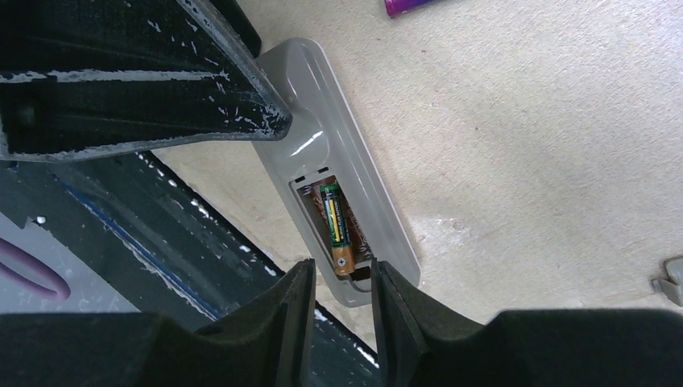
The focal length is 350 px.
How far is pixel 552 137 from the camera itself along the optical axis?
0.146 metres

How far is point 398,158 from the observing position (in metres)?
0.167

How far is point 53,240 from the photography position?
0.249 metres

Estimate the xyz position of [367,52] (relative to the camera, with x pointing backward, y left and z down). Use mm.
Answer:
(-152, -9, -64)

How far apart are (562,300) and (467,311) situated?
0.152ft

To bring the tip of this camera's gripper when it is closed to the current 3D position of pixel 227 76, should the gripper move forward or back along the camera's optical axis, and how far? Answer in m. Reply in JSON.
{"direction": "back", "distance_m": 0.045}

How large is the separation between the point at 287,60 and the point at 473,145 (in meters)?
0.088

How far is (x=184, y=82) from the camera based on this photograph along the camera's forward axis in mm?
99

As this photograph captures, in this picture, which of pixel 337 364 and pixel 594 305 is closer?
pixel 594 305

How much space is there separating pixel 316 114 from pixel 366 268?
75 mm

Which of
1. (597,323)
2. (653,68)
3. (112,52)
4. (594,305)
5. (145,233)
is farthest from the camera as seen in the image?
(145,233)

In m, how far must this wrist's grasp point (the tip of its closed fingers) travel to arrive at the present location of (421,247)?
0.052

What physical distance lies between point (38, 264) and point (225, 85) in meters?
0.269

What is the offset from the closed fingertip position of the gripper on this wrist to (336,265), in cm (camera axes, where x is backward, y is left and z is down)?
(-2.3, 0.4, 0.7)

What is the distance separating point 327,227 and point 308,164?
3.4 centimetres

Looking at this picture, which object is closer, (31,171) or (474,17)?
(474,17)

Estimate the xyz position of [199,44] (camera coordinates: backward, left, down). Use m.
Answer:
(-0.093, 0.040, -0.041)

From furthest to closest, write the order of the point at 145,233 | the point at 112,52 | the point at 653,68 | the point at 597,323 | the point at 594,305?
the point at 145,233
the point at 594,305
the point at 653,68
the point at 112,52
the point at 597,323

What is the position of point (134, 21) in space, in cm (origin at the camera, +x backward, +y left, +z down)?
(-8.3, 5.1, -4.2)

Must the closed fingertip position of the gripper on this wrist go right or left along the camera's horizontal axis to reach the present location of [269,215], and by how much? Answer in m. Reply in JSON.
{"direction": "left", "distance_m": 0.043}

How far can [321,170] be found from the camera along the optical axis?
158 mm

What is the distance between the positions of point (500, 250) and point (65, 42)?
0.178 metres

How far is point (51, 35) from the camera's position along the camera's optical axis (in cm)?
7.8

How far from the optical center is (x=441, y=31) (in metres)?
0.142

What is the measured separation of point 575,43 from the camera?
0.131 m

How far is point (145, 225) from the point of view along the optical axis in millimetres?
224

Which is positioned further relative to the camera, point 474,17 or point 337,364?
point 337,364
